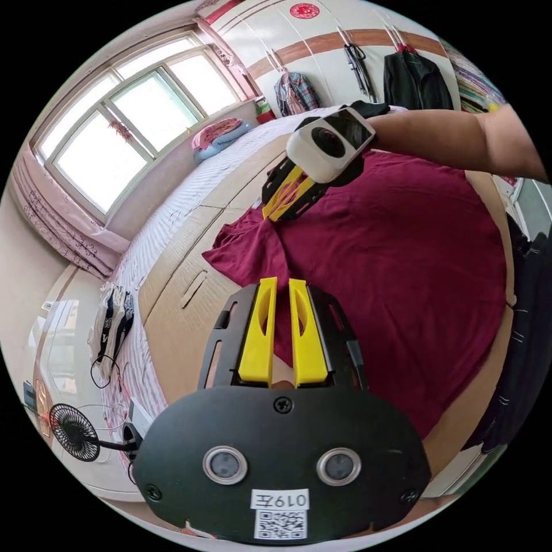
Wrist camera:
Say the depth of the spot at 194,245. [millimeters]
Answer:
about 713mm
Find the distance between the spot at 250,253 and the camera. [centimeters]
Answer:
about 46.2cm
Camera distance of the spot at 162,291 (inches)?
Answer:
about 26.8in
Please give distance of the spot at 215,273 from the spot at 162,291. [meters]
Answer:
about 0.399m
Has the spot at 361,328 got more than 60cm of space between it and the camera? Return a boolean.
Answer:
false
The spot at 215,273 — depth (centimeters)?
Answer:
about 52.7cm
